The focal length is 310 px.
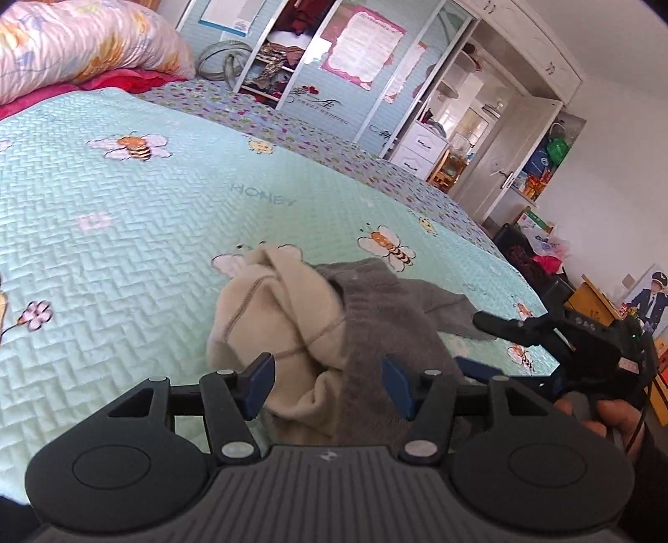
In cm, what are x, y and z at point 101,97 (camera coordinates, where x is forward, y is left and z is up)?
(52.9, 58.5, 47.9)

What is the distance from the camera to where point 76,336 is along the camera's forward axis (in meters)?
0.19

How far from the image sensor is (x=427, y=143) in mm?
2301

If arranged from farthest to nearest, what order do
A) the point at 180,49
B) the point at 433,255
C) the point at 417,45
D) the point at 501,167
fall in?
the point at 501,167 > the point at 417,45 > the point at 180,49 > the point at 433,255

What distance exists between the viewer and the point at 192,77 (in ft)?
3.84

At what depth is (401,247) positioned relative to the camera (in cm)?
67.7

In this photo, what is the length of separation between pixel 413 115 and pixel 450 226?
155.6 cm

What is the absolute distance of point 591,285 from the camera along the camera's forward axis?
3.951 ft

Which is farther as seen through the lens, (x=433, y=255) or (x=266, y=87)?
(x=266, y=87)

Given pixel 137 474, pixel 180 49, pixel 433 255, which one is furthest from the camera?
pixel 180 49

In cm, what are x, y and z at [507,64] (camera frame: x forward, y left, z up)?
(209.5, -173.1, 212.8)

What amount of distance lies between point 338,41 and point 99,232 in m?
2.29

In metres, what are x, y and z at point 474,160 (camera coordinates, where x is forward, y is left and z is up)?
(3.036, -1.636, 1.382)

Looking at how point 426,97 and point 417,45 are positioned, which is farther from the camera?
point 426,97

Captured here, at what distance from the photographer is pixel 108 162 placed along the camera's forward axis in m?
0.39

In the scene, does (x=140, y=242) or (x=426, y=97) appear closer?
(x=140, y=242)

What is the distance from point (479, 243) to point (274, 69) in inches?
77.42

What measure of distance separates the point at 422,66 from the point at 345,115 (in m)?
0.76

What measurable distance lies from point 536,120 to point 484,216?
114.9 cm

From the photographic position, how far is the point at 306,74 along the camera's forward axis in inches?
76.11

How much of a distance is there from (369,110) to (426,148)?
575mm

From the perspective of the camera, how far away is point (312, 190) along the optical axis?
678 millimetres

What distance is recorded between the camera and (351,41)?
1.77 metres
